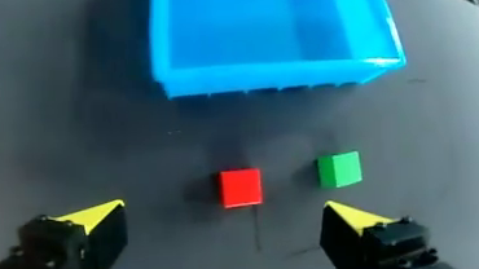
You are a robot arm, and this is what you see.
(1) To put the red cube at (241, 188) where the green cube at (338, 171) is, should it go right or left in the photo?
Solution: Right.
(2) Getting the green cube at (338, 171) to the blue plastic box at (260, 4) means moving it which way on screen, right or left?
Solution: Left.
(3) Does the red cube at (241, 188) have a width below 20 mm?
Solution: No.
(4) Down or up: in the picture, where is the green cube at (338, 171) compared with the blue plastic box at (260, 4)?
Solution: Down.
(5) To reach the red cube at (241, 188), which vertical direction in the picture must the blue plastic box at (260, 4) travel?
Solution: Down.
